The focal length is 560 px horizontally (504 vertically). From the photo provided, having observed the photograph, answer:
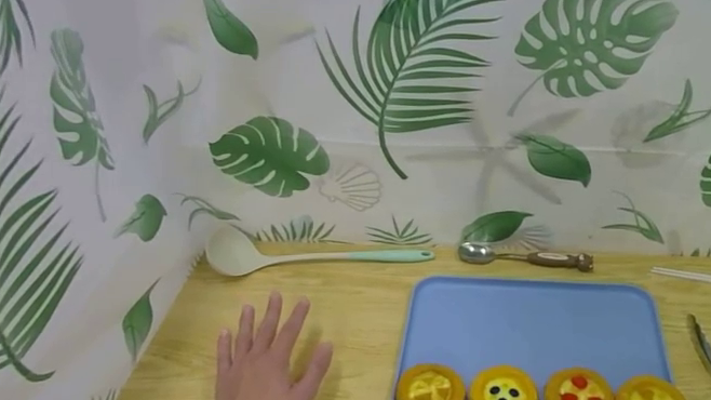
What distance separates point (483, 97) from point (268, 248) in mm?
425

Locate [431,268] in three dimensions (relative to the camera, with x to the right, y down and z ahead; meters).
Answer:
(0.106, 0.104, 0.762)

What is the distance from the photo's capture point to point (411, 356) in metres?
0.651

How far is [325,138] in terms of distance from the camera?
0.690 metres

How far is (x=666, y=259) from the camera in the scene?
0.704 metres

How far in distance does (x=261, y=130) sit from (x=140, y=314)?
0.935ft

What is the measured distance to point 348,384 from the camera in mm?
657

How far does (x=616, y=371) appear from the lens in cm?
57.9

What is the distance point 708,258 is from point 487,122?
38.7 centimetres

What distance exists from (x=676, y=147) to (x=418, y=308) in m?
0.375

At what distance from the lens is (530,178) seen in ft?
2.167

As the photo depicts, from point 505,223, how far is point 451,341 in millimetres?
192

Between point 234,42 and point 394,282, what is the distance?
383 millimetres

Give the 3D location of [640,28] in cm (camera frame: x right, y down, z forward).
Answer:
(26.9, -18.1, 49.4)

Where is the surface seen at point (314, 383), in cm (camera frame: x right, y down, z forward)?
(-4.0, 21.0, 59.3)

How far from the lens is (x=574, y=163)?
2.053 ft

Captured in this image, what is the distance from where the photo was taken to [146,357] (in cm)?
73.3

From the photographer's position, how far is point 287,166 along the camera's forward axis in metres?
0.734
